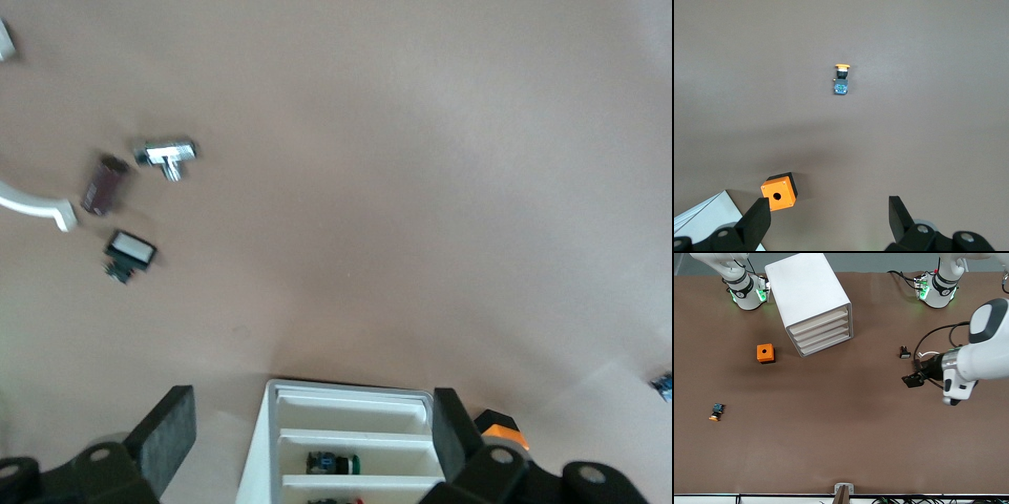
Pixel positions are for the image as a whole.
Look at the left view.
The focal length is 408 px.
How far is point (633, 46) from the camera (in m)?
0.42
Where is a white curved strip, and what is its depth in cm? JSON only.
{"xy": [36, 205], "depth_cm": 43.2}
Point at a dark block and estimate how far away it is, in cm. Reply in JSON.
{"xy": [103, 183], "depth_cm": 41.7}
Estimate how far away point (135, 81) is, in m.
0.39
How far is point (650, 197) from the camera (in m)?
0.53
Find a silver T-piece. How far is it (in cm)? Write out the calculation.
Pixel: (168, 158)
Opposite edges: (138, 162), (195, 158)
Apparent size = sqrt((195 - 138)^2 + (162 - 158)^2) = 57 px
Real size ≈ 5.7 cm
Depth = focal length * real size / apparent size = 408 * 5.7 / 57 = 40.8 cm
